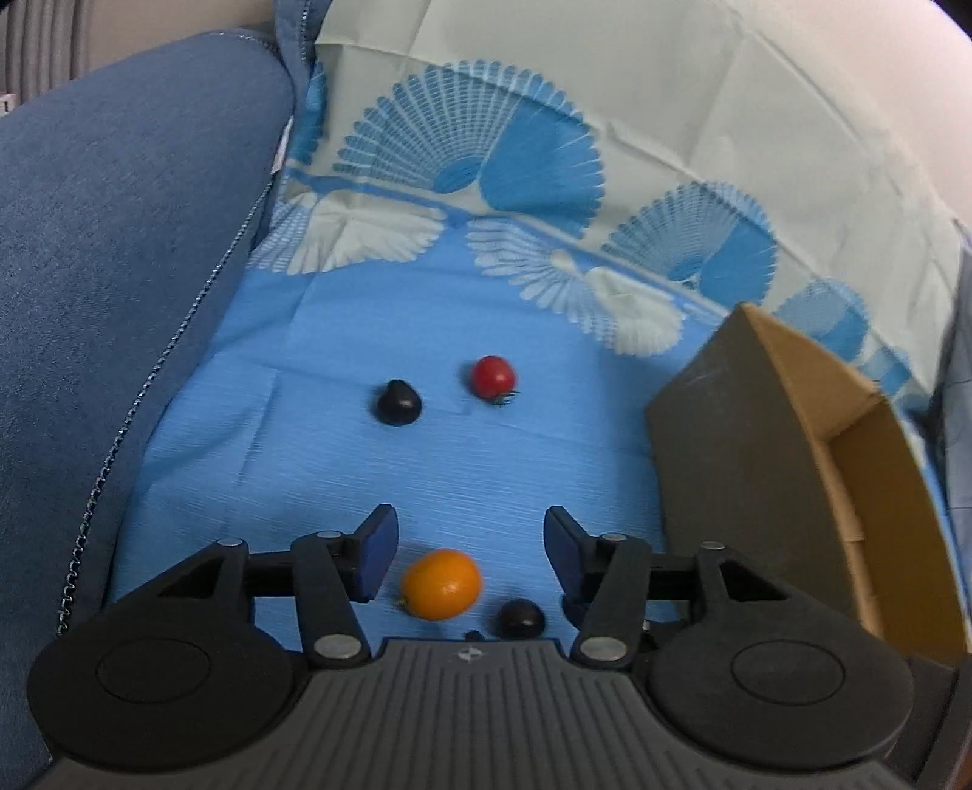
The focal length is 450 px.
To grasp the red cherry tomato @ 493,377, what opening width is needed? [mm] Leave out the unit. -> 34
please estimate depth for the blue cloth @ 341,460
[mm] Leave out the unit. -> 258
Which is nearer in depth, the dark grape @ 521,617 or the pale patterned sheet @ 609,140? -> dark grape
The blue cloth @ 341,460 and the orange fruit @ 440,582: distance? [mm] Leave out the unit. -> 96
For this image, determine the depth of the brown cardboard box @ 783,486. [mm] Leave out the unit. -> 222
Any idea how far the brown cardboard box @ 783,486 is from the pale patterned sheet @ 609,140? [mm] Leave out the unit. -> 373
Which is closest to the camera between the orange fruit @ 440,582 and the red cherry tomato @ 493,377? -> orange fruit
